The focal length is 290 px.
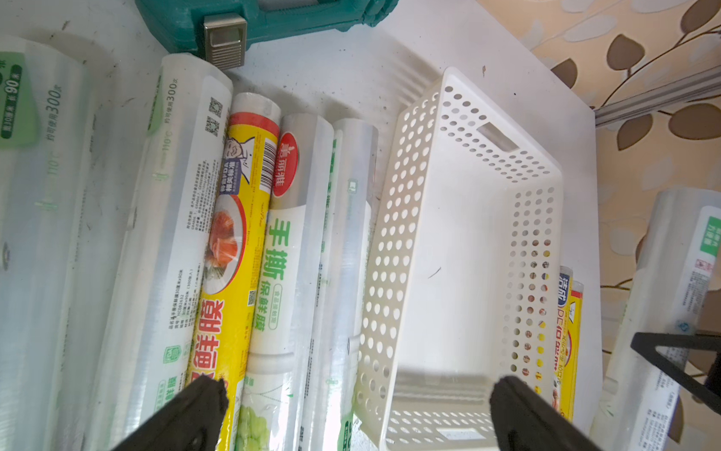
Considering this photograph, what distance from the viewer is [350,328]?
24.8cm

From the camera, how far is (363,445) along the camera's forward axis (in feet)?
0.972

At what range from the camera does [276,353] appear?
213mm

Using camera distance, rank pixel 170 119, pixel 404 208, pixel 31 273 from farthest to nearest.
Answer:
1. pixel 404 208
2. pixel 170 119
3. pixel 31 273

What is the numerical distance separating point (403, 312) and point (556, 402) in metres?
0.343

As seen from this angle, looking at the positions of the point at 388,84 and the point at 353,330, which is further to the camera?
the point at 388,84

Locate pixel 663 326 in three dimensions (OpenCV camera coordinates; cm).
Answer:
(27.0, 8.5, 25.5)

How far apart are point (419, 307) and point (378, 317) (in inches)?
3.61

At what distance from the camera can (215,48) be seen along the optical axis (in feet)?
0.708

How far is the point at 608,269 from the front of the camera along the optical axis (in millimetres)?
691

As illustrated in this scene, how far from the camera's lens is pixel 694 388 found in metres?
0.243

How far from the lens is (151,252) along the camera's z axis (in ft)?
0.575

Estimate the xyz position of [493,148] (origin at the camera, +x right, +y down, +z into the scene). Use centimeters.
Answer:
(17.4, -9.4, 37.6)

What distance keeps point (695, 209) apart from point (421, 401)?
311 millimetres

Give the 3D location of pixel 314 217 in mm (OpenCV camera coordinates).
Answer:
(-39, -6, 239)

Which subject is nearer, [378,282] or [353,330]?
[353,330]

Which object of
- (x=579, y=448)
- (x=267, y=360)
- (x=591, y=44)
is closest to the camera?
(x=579, y=448)

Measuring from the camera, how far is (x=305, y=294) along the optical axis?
0.230m

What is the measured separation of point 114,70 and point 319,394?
280 millimetres

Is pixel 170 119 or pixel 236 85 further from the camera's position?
pixel 236 85

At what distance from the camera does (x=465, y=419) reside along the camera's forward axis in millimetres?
310

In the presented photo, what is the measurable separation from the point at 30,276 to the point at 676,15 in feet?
2.866

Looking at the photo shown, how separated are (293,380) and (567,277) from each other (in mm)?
466
